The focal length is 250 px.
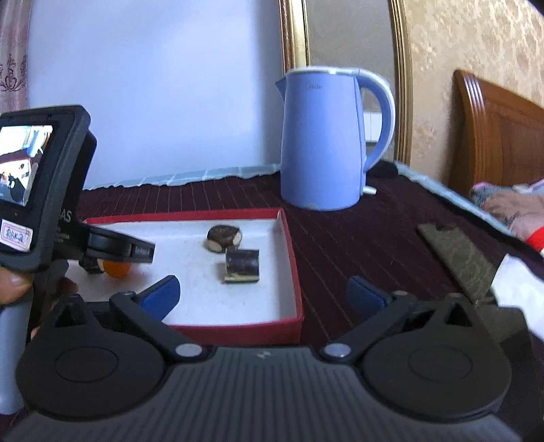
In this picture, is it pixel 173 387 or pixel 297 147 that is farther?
pixel 297 147

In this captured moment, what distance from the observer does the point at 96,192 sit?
0.562 m

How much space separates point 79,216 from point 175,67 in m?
0.607

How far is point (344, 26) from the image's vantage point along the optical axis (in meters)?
0.575

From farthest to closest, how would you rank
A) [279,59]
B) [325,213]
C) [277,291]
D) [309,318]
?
[279,59] → [325,213] → [277,291] → [309,318]

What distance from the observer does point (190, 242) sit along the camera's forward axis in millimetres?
329

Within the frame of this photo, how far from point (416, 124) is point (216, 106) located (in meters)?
0.694

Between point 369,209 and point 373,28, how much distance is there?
61.4 centimetres

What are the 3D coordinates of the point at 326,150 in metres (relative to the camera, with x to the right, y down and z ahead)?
(0.097, -0.103, 0.379)

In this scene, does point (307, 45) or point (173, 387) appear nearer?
point (173, 387)

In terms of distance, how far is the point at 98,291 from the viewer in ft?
0.785

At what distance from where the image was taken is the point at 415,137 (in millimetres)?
741

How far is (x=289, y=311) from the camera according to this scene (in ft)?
0.691

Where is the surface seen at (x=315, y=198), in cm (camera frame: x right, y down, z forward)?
(8.3, -2.9, 40.6)

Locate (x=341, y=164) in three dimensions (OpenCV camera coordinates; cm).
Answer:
(12.3, -8.3, 38.8)

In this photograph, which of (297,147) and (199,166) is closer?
(297,147)

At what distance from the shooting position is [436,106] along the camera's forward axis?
2.245 ft

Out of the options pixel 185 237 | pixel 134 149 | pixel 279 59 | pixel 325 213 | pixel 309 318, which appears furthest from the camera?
pixel 134 149

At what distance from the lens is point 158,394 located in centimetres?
3.9

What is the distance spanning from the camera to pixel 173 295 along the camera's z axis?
4.60 inches

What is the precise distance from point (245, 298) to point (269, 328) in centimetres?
6.9

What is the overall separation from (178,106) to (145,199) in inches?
18.66

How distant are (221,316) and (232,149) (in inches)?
28.70
